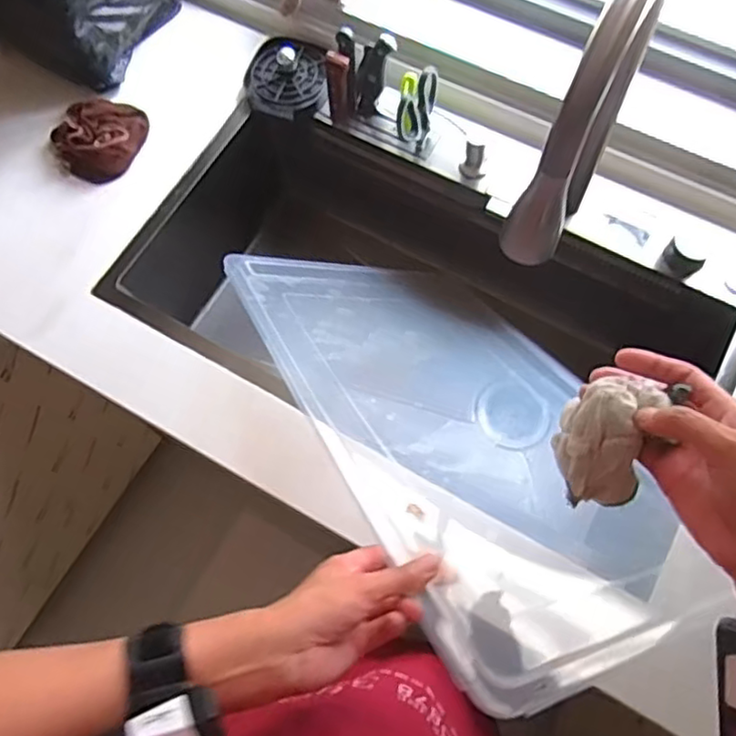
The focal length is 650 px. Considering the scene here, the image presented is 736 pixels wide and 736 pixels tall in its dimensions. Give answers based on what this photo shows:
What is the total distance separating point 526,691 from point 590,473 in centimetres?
15.4

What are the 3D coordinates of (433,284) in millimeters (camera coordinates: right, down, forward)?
(102, -130, 1010)

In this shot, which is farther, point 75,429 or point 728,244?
point 75,429

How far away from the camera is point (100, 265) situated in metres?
0.846

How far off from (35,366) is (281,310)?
43.3 centimetres

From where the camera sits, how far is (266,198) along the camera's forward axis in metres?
1.058

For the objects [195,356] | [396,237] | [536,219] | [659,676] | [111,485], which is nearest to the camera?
[536,219]

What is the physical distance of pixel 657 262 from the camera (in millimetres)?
823

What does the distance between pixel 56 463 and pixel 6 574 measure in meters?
0.230

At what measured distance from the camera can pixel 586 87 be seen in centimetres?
47.7

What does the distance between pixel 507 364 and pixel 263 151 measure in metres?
0.503

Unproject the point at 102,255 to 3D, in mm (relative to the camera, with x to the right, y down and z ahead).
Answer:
(-349, -148, 849)

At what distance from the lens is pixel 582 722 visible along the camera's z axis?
1.039 meters

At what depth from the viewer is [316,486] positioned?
724mm

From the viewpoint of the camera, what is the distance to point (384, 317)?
88.6cm

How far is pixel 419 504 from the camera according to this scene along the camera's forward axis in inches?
22.74

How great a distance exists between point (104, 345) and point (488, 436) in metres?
0.484

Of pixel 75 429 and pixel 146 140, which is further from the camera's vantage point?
pixel 75 429

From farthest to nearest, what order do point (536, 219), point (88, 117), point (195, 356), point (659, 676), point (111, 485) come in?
point (111, 485), point (88, 117), point (195, 356), point (659, 676), point (536, 219)

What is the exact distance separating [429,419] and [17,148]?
27.34 inches

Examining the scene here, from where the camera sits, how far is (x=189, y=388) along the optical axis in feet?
2.514

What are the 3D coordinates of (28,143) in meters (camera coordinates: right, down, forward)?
(-0.474, -0.313, 0.903)

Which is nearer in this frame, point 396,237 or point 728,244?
point 728,244
